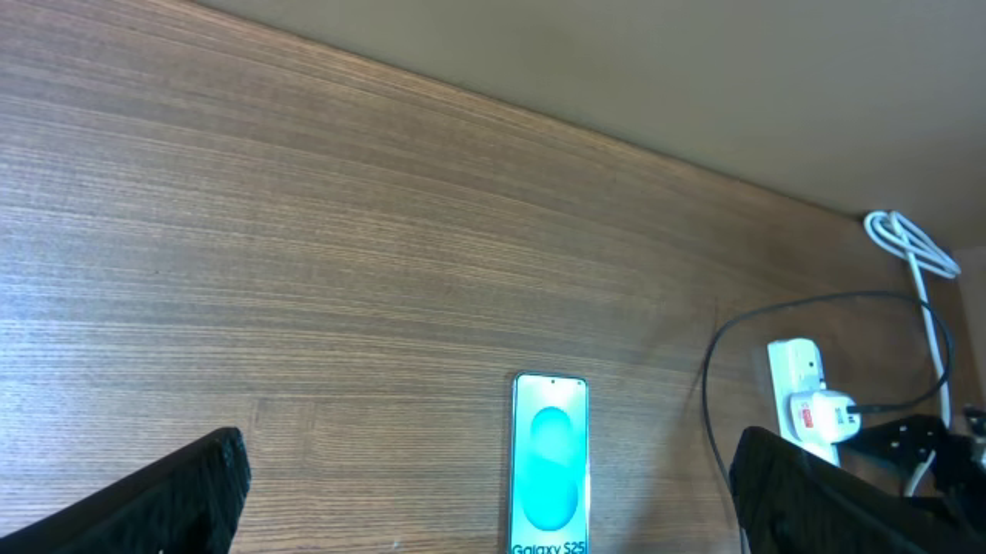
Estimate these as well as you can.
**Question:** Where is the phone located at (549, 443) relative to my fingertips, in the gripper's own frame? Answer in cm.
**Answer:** right: 4.5 cm; down: 22.5 cm; forward: 23.2 cm

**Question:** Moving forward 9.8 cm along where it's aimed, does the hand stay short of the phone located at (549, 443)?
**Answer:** yes

